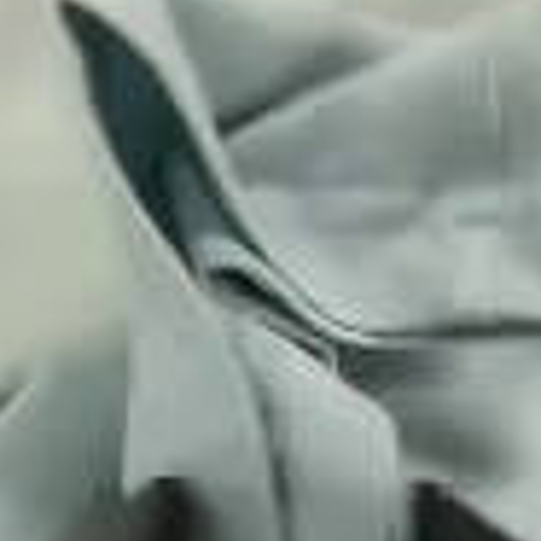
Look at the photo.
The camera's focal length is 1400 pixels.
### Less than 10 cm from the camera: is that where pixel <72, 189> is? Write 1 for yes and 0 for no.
0

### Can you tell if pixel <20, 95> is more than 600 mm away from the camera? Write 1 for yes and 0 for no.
0

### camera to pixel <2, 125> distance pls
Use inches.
9.3 in

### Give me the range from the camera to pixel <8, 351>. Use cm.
23.5 cm

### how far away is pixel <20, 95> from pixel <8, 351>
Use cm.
4.3 cm

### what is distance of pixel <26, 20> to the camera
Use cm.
24.0 cm

